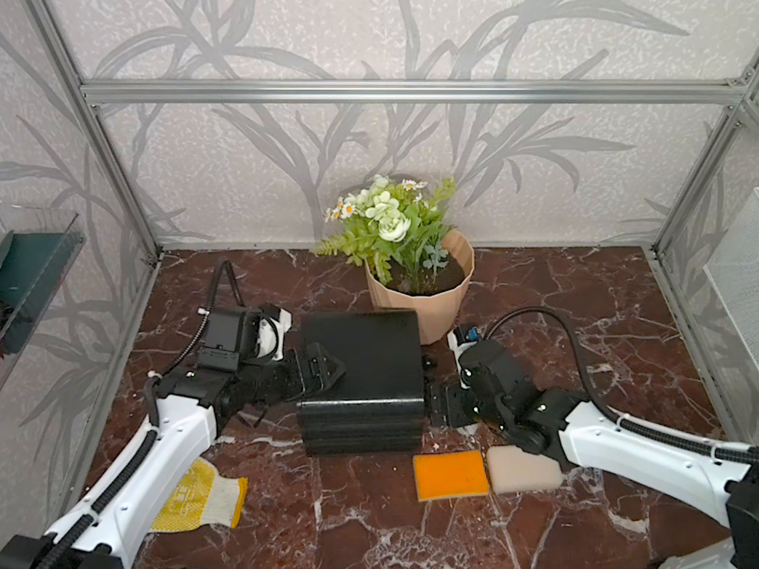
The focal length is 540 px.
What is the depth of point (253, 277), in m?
1.18
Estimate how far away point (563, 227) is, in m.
1.24
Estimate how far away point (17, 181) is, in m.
0.83
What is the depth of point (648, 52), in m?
0.94
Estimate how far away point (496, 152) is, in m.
1.09
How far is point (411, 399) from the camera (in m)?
0.78
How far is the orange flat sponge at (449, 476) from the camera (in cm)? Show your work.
Actual size: about 11.8 cm
Endpoints: (414, 479), (484, 472)
Size in pixels = sqrt((484 - 414)^2 + (479 - 472)^2) = 70 px
Distance from the camera = focal length * actual size / size in pixels = 540 * 11.8 / 70 = 91.0 cm
